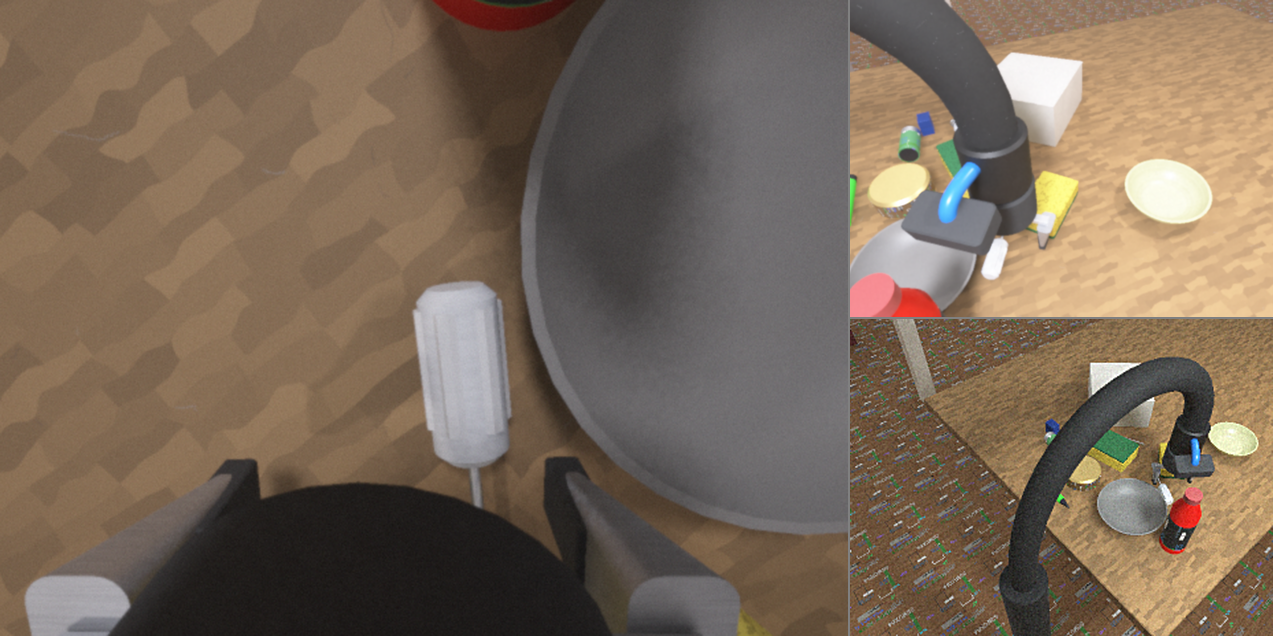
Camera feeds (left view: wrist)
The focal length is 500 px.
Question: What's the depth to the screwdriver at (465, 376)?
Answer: 12.1 centimeters.

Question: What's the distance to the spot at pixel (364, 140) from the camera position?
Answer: 13.1 centimeters.

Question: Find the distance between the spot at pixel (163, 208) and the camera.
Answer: 13.5 centimeters.

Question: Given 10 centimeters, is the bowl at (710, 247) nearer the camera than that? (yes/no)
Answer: No.

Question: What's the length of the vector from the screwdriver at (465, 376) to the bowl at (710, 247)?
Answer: 7.5 centimeters.

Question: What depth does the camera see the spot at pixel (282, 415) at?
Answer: 14.7 centimeters.

